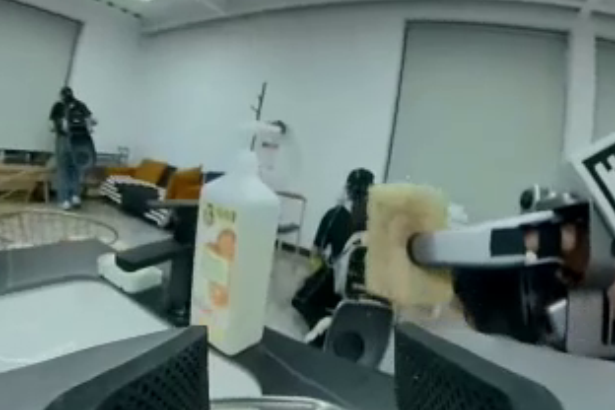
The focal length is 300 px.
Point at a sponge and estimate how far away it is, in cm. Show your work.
Location: (401, 209)
Opposite edges: (409, 184), (409, 308)
Apparent size = 308 - 184 = 124 px
True size ≈ 9.0 cm
Depth = focal length * true size / apparent size = 300 * 9.0 / 124 = 21.8 cm
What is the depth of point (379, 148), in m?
2.90
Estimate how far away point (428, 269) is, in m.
0.20
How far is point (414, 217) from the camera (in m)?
0.21
